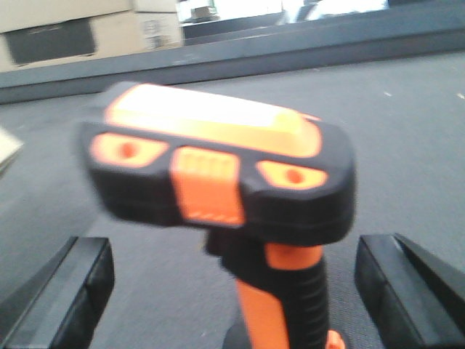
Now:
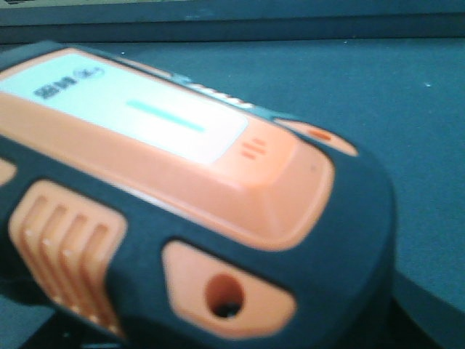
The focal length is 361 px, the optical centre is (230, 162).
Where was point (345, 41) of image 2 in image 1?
[316, 69]
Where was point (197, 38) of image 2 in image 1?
[186, 79]
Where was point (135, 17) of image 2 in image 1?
[130, 66]
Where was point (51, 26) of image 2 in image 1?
[56, 82]
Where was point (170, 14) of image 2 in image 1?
[160, 61]
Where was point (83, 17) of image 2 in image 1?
[83, 71]
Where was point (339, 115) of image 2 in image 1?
hidden
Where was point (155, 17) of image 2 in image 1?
[148, 65]
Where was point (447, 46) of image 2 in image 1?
[405, 63]
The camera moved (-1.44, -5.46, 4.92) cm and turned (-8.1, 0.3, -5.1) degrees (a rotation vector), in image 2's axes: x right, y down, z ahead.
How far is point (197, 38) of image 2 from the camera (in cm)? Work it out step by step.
Same point in image 1: (186, 79)
Lens distortion: small
With the camera's turn undone = (186, 79) rotated by (8.1, -0.3, 5.1) degrees = (192, 19)
Disparity in y = 19 - 38 = -19 px
Pixels from centre = 19 - 162 = -143 px
Depth = (focal length * move down - pixels from centre * move ahead) / disparity = (361 * (-5.46) - (-143) * 4.92) / (-19) = (-1971.06 - (-703.56)) / (-19) = -1267.5 / (-19) = 66.7 cm
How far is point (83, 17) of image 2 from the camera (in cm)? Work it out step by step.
Same point in image 1: (83, 71)
Lens distortion: small
With the camera's turn undone = (83, 71) rotated by (8.1, -0.3, 5.1) degrees = (85, 0)
Disparity in y = 0 - 17 = -17 px
Pixels from centre = 0 - 162 = -162 px
Depth = (focal length * move down - pixels from centre * move ahead) / disparity = (361 * (-5.46) - (-162) * 4.92) / (-17) = (-1971.06 - (-797.04)) / (-17) = -1174.02 / (-17) = 69.1 cm
